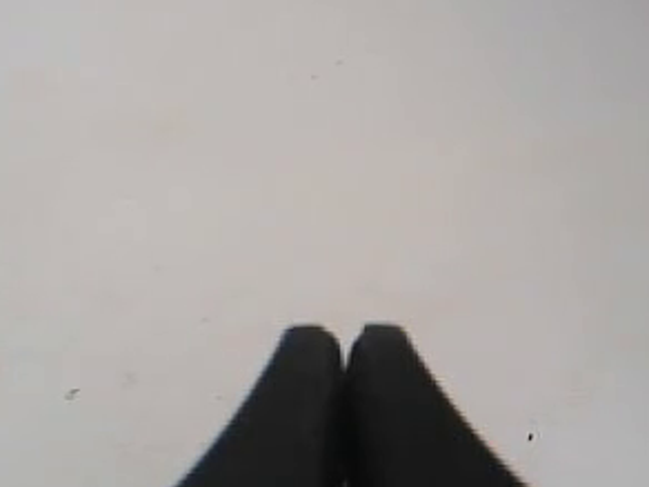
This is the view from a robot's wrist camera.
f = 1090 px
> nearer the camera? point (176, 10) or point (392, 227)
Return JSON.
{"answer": "point (392, 227)"}
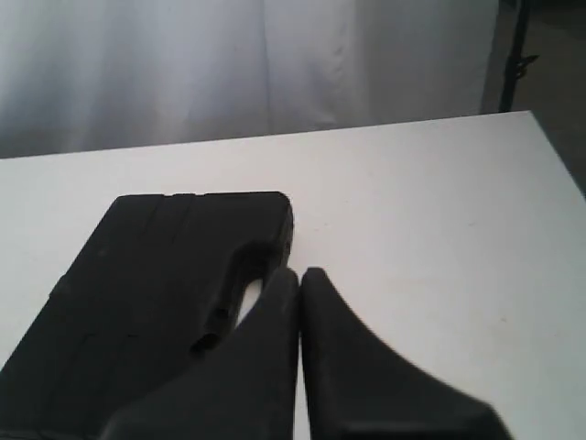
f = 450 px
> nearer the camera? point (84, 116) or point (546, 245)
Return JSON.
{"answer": "point (546, 245)"}
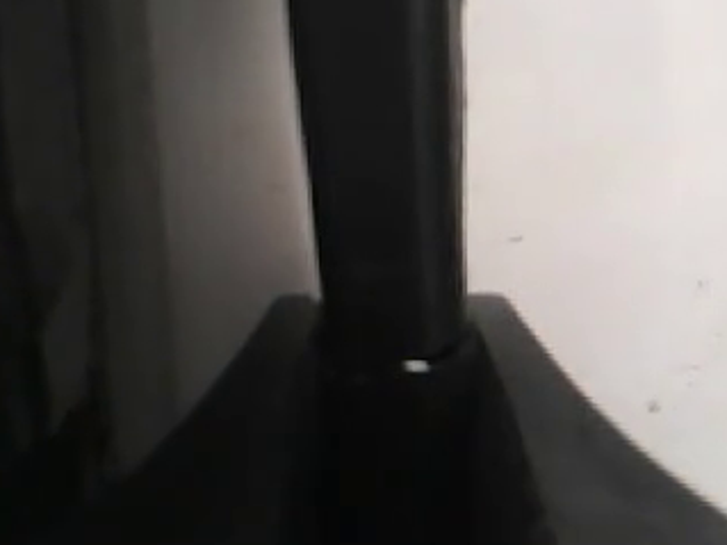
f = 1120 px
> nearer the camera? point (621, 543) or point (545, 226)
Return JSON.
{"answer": "point (621, 543)"}
